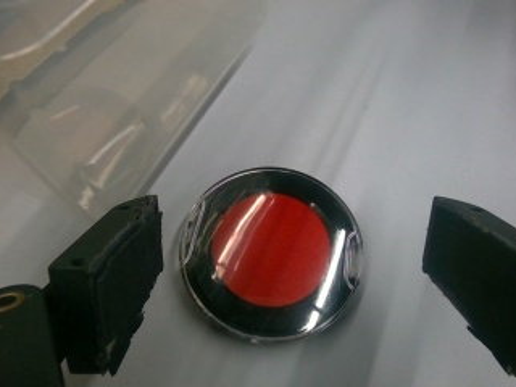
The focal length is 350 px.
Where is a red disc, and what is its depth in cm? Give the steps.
Location: (270, 250)
Edge pixels: (221, 220), (319, 278)
Span in pixels = sqrt((319 - 221)**2 + (278 - 220)**2) = 114 px
Actual span ~ 4.0 cm
Distance = focal length * actual span / span in pixels = 350 * 4.0 / 114 = 12.3 cm
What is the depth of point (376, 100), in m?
0.17
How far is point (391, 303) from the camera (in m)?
0.12
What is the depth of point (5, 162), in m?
0.14
